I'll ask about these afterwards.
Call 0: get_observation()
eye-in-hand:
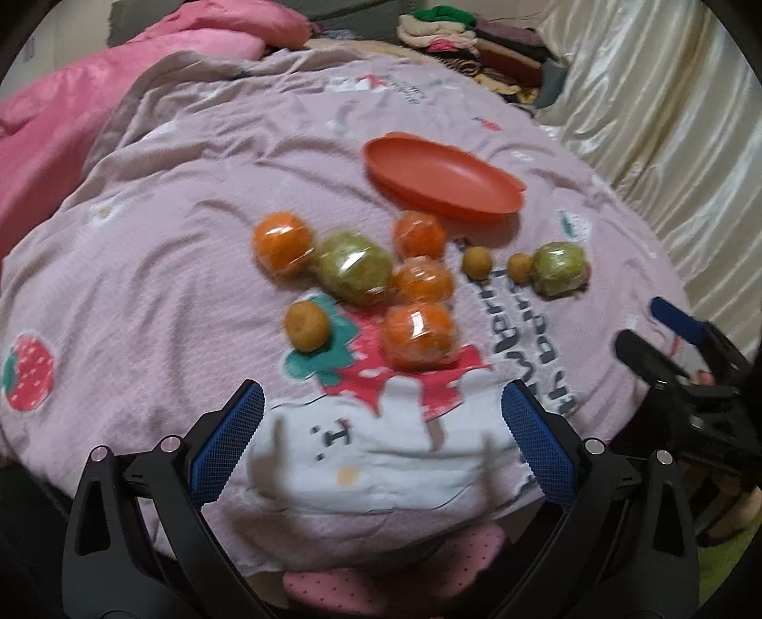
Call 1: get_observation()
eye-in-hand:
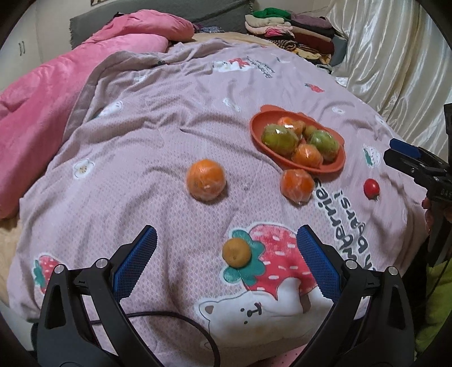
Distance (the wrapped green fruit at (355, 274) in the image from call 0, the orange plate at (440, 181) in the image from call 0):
16.7cm
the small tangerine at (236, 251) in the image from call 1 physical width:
2.6cm
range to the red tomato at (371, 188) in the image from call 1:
19.7cm
